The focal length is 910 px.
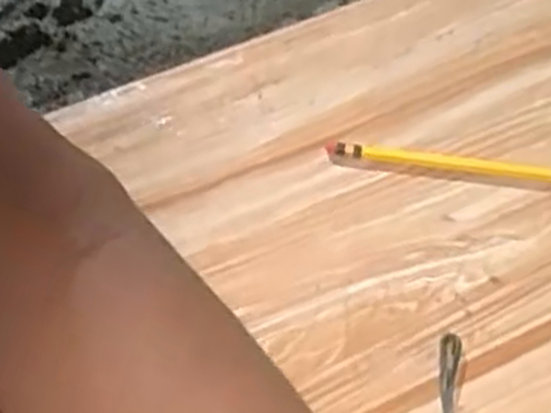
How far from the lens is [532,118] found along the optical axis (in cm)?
51.8

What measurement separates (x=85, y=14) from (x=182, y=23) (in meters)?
0.06

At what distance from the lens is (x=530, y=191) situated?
19.60 inches

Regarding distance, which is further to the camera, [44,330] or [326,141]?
[326,141]

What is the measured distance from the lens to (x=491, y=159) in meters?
0.50

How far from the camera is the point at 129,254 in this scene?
0.896ft

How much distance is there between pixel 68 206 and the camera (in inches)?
10.30

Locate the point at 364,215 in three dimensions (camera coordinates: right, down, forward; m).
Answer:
(0.048, 0.005, 0.492)

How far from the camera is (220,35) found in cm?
56.3

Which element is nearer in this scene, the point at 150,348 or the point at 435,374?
the point at 150,348

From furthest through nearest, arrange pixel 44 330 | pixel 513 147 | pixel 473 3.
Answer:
pixel 473 3, pixel 513 147, pixel 44 330

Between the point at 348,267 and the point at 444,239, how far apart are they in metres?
0.05

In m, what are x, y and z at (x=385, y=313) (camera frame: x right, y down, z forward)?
(0.056, 0.055, 0.466)

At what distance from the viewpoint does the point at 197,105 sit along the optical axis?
1.733ft

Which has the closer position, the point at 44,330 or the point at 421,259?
the point at 44,330

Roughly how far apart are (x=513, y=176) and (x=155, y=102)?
207 mm

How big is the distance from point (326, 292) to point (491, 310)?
0.09 metres

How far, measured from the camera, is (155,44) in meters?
0.57

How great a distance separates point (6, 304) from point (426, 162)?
0.30 m

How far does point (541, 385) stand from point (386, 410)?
78 mm

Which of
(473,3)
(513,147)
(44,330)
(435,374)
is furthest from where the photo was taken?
(473,3)

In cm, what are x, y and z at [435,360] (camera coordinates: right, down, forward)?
(8.0, 7.7, 45.8)

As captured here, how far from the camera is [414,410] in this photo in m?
0.45
